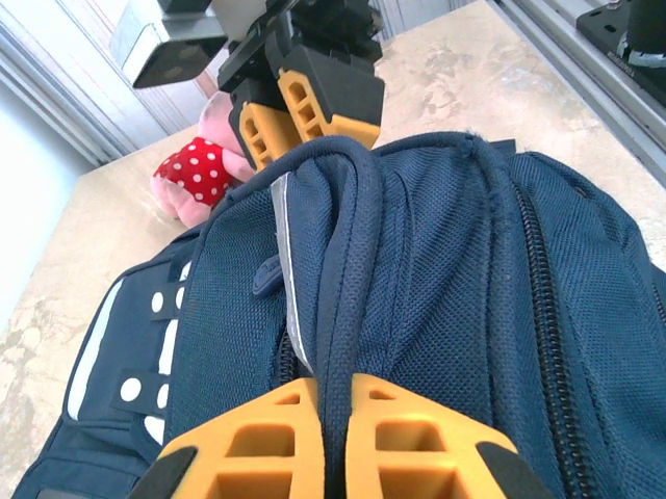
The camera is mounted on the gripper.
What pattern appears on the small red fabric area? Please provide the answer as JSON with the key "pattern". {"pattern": "white polka dots"}
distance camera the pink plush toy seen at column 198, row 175 17.7 in
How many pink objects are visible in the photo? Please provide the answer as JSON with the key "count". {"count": 1}
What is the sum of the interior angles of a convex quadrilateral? The interior angles of a convex quadrilateral sum to 360 degrees.
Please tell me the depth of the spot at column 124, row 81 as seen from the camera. 26.1 in
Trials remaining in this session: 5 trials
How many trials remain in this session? 5 trials
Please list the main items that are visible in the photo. Navy fabric bag, plush toy, robot grippers
